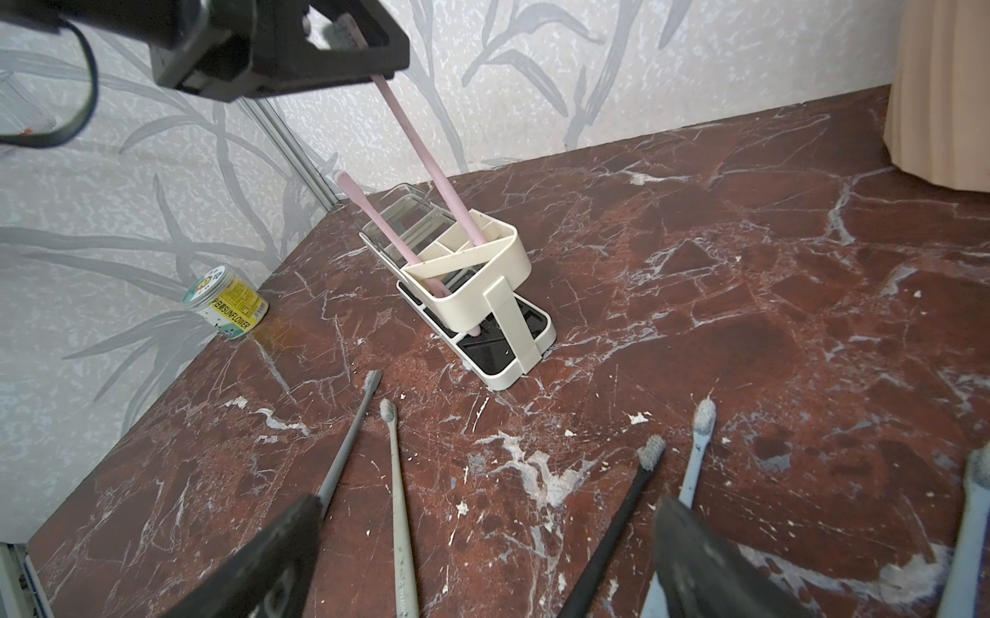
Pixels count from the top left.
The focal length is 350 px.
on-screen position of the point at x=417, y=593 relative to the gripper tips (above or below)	Below
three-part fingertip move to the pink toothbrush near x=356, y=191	Left by 9 cm, then up by 5 cm, then forward by 18 cm
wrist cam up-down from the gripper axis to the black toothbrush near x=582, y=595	Down by 13 cm
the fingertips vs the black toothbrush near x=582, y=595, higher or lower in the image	Higher
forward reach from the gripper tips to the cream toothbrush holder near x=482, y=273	17 cm
